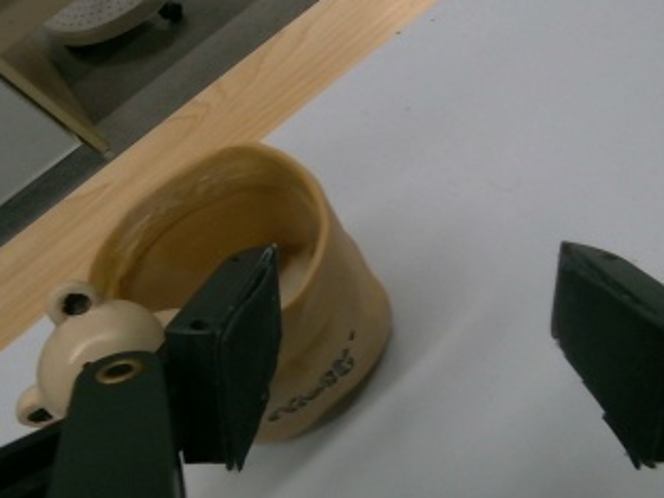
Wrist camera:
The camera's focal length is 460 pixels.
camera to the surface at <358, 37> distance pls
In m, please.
0.298 metres from the camera.

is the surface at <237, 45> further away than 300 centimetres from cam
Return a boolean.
false

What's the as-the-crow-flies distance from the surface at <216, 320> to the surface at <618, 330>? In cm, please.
The distance is about 6.8 centimetres.

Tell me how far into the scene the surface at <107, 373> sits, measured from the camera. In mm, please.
69 millimetres, roughly.

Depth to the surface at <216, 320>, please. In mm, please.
Close to 74 millimetres.

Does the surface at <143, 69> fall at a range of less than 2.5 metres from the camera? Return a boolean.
true

